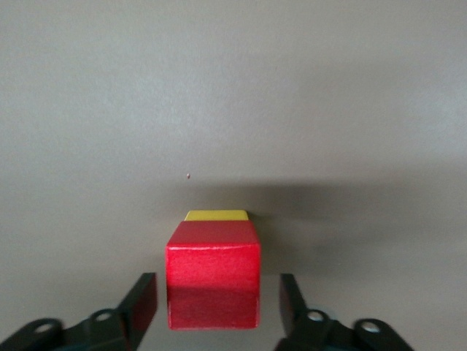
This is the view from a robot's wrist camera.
**how much to move the arm left or right and up or down so it lines up with the red block located at <211, 255>
Reply in plain English.**
To aim the arm at the red block located at <211, 255>, jog it 0.1 centimetres to the left and 2.7 centimetres up.

